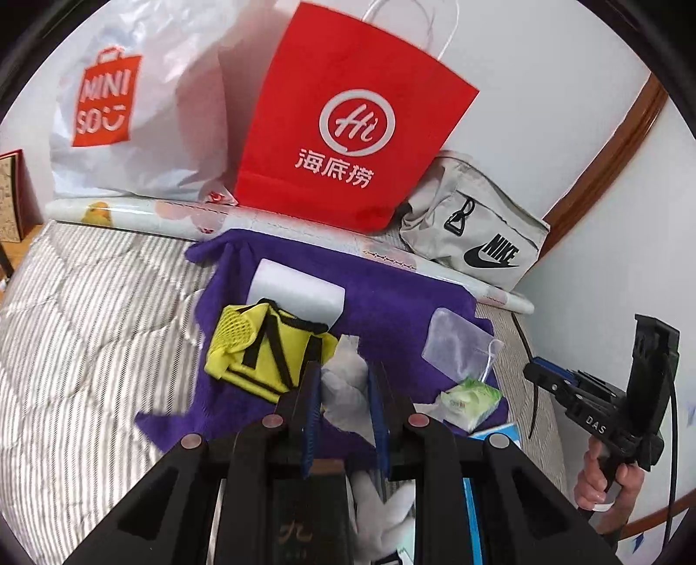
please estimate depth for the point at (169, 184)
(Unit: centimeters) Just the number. 22.0
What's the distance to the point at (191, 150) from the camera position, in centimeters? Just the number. 21.1
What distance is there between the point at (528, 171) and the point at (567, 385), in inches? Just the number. 19.6
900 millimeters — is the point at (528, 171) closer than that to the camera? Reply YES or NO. YES
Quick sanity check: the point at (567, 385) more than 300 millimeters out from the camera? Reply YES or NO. NO
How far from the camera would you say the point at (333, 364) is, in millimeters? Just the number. 116
